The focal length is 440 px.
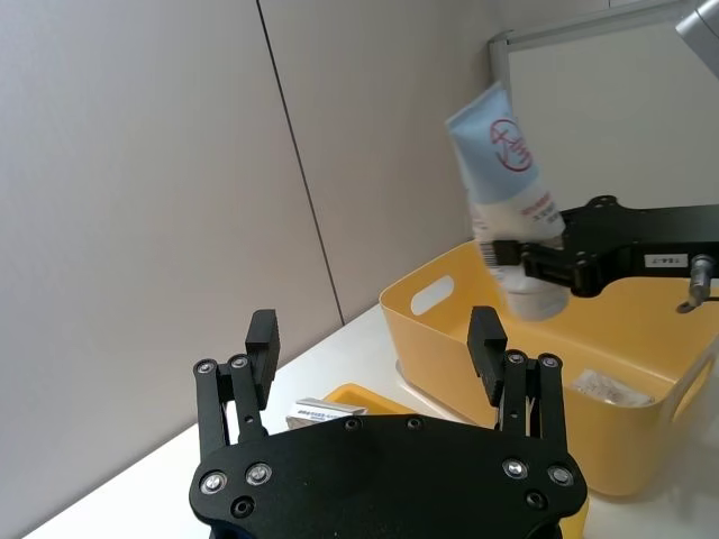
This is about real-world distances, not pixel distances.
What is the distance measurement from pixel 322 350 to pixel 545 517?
579 millimetres

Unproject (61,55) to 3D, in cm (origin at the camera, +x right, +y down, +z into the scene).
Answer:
(-25.6, -18.5, 37.7)

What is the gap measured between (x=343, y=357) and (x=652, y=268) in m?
0.457

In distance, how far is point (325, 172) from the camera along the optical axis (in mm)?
625

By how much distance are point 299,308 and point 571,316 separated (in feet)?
1.201

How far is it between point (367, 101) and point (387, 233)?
8.49 inches

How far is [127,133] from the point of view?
0.427 m

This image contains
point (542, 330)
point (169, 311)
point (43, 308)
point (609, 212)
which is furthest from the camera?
point (542, 330)

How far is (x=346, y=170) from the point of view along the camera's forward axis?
650 mm

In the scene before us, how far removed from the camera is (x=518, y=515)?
0.338ft

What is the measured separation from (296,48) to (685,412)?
57.0 cm

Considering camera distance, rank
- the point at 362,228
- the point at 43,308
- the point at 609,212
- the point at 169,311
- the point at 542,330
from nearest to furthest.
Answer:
the point at 609,212 → the point at 43,308 → the point at 169,311 → the point at 542,330 → the point at 362,228

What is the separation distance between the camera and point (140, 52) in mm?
420

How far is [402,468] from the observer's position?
0.115 m

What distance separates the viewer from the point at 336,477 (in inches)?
4.41

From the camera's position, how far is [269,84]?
0.526 metres

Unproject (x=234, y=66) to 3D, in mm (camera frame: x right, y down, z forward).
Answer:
(-139, -228, 491)

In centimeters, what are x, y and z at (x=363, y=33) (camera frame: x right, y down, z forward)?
(0.7, -32.9, 60.8)

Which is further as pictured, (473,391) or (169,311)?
(169,311)

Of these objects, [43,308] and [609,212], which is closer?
[609,212]

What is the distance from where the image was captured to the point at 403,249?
2.621 ft

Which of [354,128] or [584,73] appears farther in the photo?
[584,73]

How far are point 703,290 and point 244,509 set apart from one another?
9.72 inches
